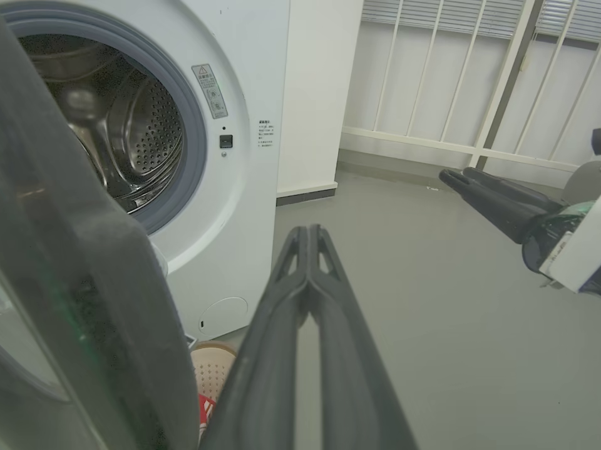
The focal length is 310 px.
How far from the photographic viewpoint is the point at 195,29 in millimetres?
421

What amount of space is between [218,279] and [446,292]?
0.705 m

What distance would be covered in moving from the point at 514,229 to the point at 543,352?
0.816m

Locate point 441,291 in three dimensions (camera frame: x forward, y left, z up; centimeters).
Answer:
(95.8, -44.3, -21.1)

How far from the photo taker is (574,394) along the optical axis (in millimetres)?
678

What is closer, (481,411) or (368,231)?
(481,411)

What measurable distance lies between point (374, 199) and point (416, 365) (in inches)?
35.40

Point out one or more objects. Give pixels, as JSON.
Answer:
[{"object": "door", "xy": [41, 250]}]

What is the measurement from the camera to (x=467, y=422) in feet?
2.026

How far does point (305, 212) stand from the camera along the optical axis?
131.5 cm

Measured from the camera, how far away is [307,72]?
3.739 feet

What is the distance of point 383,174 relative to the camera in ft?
5.727

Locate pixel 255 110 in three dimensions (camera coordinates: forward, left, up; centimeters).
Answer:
(50.7, 7.6, 18.8)

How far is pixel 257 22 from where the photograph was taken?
1.433 feet

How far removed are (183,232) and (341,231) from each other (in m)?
0.738

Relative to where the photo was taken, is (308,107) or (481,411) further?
(308,107)

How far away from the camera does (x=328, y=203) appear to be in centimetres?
141.3

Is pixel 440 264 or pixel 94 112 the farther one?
pixel 440 264
